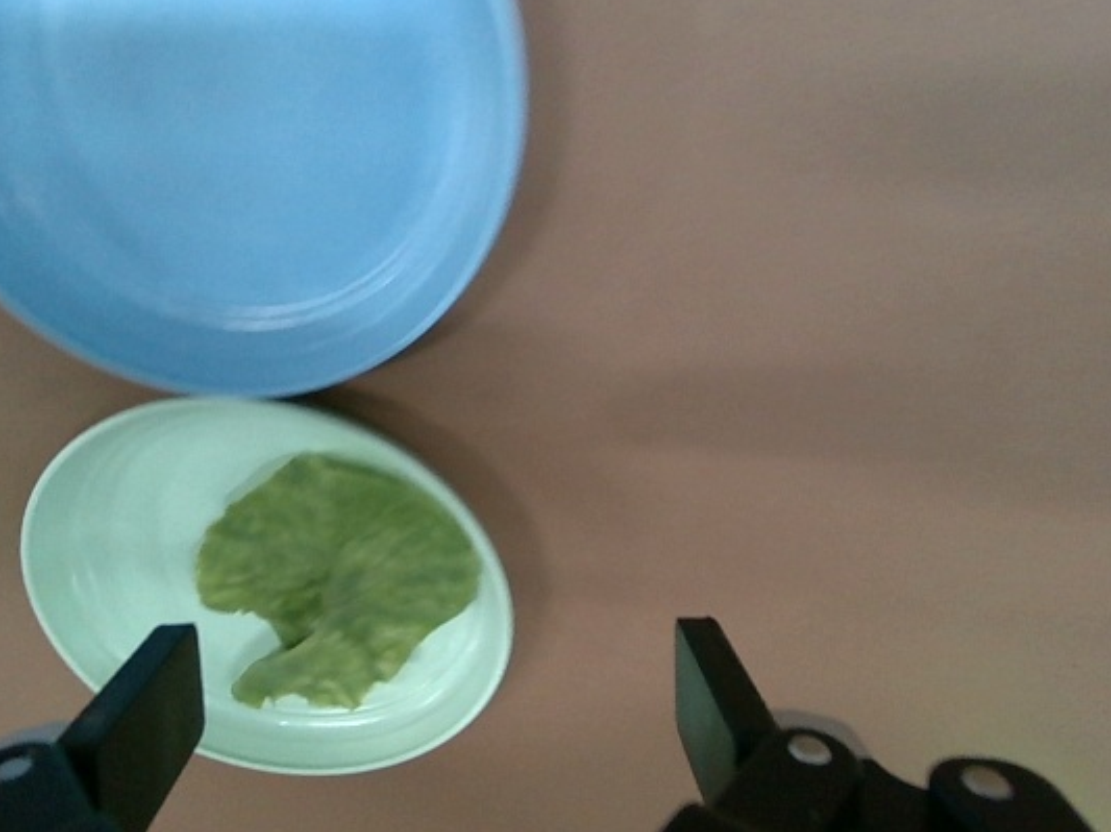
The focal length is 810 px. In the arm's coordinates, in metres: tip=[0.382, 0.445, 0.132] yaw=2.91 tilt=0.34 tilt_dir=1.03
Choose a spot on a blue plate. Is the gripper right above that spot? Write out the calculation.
Blue plate: pixel (194, 82)
Spot straight below the gripper: (501, 339)
Error right in the image ~ -0.098 m
Error up in the image ~ 0.089 m
Image right, in the arm's axes = (cos(yaw), sin(yaw)) = (cos(2.91), sin(2.91)) = (-0.973, 0.230)
Image up, in the arm's axes = (-sin(yaw), cos(yaw)) = (-0.230, -0.973)
Move = error right * image right + error up * image up = -0.098 * (-0.973, 0.230) + 0.089 * (-0.230, -0.973) = (0.075, -0.109) m
Goal = tip + move = (0.382, 0.445) + (0.075, -0.109) = (0.457, 0.336) m
Distance to move = sqrt(0.075**2 + (-0.109)**2) = 0.132 m
Lined up (within 0.02 m)? 0.132 >= 0.02, so no
